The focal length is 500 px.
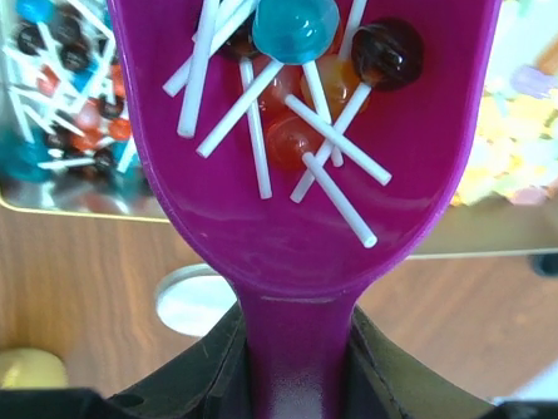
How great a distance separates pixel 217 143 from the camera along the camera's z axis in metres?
0.096

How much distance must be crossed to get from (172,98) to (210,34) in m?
0.013

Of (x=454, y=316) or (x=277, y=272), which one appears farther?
(x=454, y=316)

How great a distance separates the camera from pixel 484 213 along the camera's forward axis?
0.359 meters

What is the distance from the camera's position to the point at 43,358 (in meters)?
0.430

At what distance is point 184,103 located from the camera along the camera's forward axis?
9.1cm

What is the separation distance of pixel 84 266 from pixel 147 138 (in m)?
0.308

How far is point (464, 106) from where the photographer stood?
82 mm

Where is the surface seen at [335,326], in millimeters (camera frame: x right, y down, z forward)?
(11, 24, 98)

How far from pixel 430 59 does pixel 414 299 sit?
40.7cm

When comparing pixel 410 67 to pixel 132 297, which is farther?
pixel 132 297

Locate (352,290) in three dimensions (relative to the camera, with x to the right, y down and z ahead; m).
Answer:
(0.014, 0.016, 0.093)

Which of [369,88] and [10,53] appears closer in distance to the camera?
[369,88]

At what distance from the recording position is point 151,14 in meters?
0.086

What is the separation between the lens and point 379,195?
3.70 inches

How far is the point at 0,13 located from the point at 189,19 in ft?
0.599

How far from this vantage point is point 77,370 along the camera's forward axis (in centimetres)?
46.7

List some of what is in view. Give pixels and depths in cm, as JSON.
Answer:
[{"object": "scoop", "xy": [294, 274], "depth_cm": 9.3}]
